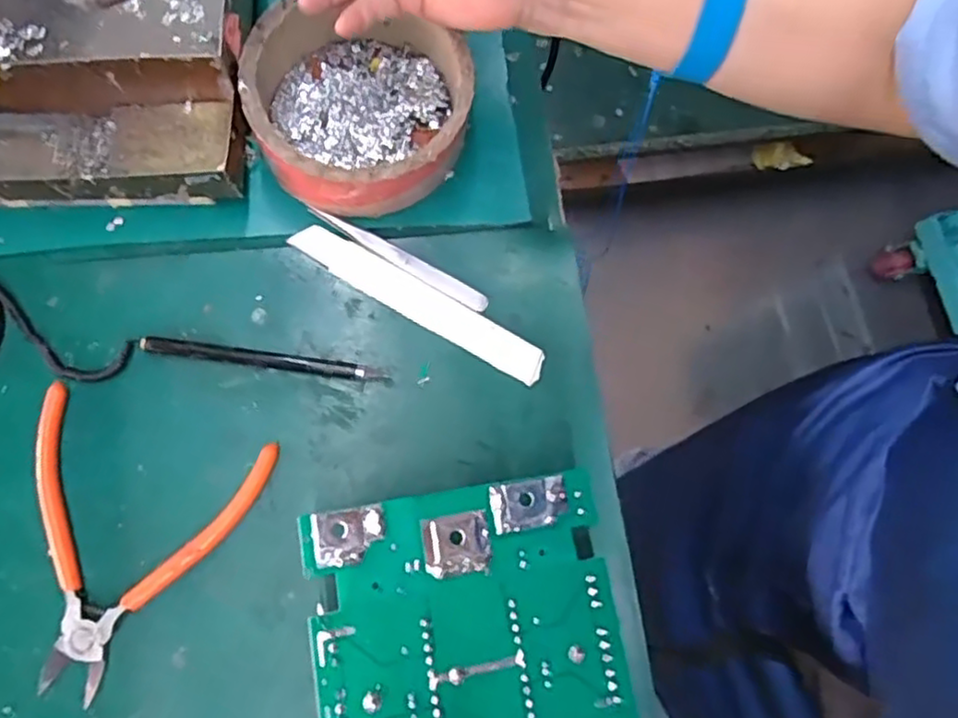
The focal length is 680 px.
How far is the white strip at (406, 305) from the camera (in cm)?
38.6
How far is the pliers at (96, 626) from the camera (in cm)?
34.9
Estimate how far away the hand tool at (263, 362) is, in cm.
37.6
